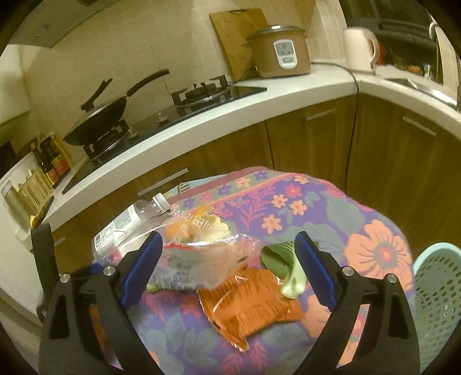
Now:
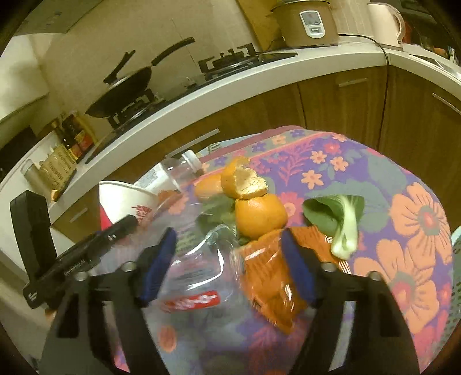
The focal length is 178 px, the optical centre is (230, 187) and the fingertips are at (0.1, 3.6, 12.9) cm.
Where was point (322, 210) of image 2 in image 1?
[275, 257]
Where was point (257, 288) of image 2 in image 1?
[217, 313]
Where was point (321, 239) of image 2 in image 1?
[274, 281]
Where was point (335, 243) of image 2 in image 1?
[284, 285]
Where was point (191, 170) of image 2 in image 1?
[161, 212]
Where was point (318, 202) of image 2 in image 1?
[271, 250]
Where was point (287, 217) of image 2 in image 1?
[246, 259]
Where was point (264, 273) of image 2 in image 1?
[223, 302]
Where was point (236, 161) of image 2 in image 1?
[202, 208]
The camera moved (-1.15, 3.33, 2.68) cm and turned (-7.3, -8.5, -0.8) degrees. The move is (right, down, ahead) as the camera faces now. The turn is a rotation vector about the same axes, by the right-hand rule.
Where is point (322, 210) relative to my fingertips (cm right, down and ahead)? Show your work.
Same point in image 1: (275, 257)
Lens distortion: too large to triangulate
Estimated depth ≈ 16.3 cm
Right of the camera ≈ 9.4 cm
Down from the camera ≈ 2.3 cm
From the fingertips = (right, down, depth) − fingertips = (9.4, 2.3, 16.3) − (0.1, 3.6, 12.9) = (9.3, -1.3, 3.4) cm
If I closed now, would that point be between the fingertips? no
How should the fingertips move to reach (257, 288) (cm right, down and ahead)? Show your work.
Same point in image 1: (217, 313)
Lens distortion: too large to triangulate
Estimated depth ≈ 11.1 cm
Right of the camera ≈ 2.0 cm
Down from the camera ≈ 7.2 cm
From the fingertips = (right, down, depth) − fingertips = (2.0, 7.2, 11.1) − (0.1, 3.6, 12.9) = (1.9, 3.6, -1.8) cm
If I closed now, would that point be between the fingertips? no
